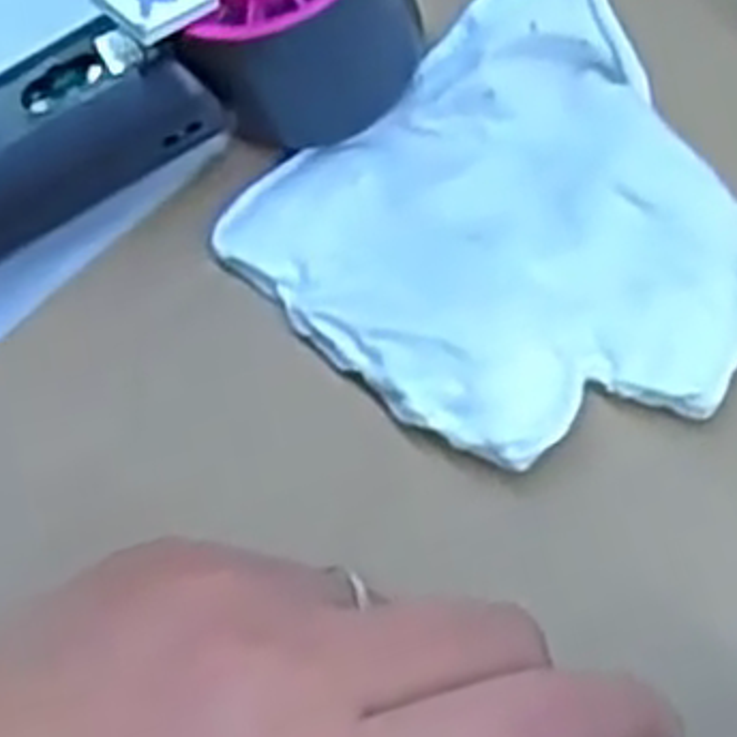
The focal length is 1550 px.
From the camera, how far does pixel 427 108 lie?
37.6cm

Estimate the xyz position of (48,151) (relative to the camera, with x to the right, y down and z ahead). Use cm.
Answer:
(-7.1, -4.9, 35.2)

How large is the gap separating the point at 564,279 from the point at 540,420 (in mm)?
35

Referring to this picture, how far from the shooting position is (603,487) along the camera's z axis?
0.355 meters

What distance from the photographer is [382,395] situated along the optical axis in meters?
0.346

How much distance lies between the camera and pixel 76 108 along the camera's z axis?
1.146 feet

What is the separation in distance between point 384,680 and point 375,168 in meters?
0.150

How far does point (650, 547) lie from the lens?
355mm

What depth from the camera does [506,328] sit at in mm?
346

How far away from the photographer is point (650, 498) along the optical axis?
0.357m

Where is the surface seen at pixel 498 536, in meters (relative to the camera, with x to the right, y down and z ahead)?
(0.029, 0.038, 0.351)

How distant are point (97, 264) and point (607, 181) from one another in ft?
0.402

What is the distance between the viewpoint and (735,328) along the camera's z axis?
13.56 inches

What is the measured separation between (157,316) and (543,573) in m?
0.108

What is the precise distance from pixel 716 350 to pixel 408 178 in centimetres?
8.5

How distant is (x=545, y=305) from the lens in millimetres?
347

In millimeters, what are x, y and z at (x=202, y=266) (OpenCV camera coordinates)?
(-39, -25, 375)

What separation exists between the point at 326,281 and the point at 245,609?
0.119 metres
